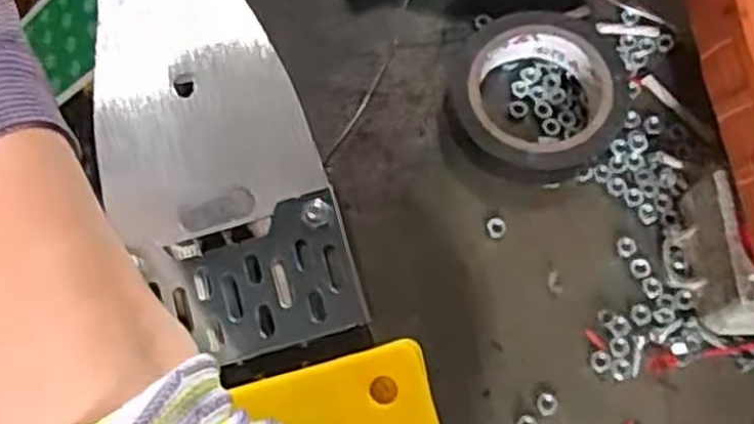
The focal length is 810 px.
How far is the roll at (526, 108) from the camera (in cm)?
29.9
